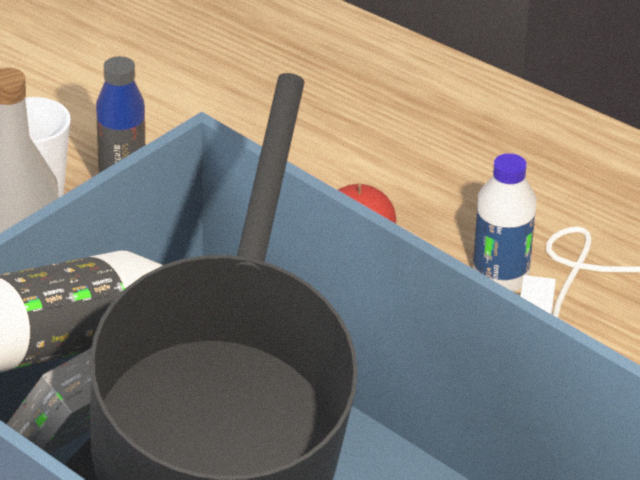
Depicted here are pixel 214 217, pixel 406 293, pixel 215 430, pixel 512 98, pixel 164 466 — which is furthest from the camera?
pixel 512 98

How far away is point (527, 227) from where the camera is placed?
244.9 centimetres

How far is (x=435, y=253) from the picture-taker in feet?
7.165

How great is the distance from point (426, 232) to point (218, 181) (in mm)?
291

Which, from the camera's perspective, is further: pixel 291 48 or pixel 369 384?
pixel 291 48

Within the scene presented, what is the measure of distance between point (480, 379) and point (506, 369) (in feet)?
0.122

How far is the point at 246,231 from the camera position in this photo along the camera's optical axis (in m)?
2.058

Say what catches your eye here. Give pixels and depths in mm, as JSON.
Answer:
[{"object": "bottle", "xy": [505, 223], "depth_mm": 2436}]

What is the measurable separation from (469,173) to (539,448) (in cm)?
49.2

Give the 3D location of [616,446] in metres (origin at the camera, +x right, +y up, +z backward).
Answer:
(0.238, -0.165, -2.130)

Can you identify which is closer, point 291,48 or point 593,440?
point 593,440

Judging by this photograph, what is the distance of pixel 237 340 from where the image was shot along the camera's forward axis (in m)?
2.128

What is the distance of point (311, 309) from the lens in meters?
2.050

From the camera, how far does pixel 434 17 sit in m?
3.347

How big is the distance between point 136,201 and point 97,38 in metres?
0.535

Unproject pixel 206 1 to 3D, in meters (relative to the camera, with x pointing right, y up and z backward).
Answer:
(-0.122, 0.256, -2.854)

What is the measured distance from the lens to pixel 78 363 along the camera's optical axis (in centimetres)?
209.9

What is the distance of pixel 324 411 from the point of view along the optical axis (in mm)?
2102
